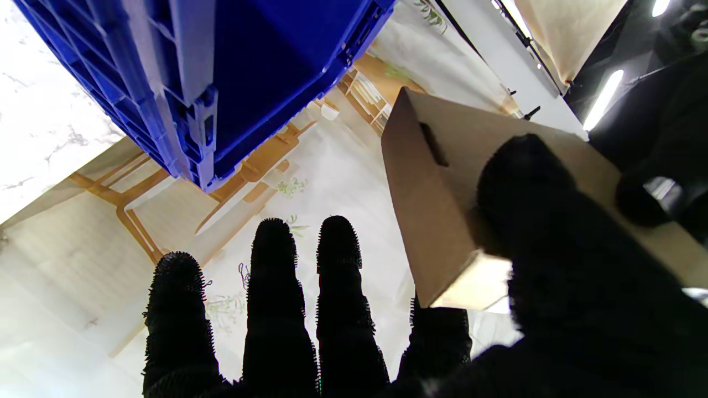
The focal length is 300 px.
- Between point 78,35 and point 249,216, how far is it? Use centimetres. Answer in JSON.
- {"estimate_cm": 54.6}
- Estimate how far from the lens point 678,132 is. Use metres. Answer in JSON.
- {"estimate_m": 0.141}
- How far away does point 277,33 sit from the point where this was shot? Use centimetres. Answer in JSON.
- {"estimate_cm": 31.4}
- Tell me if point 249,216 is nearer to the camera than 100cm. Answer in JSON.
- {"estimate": true}
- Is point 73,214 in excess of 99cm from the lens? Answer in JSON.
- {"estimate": false}
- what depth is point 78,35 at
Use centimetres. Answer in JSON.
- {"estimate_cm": 10.6}
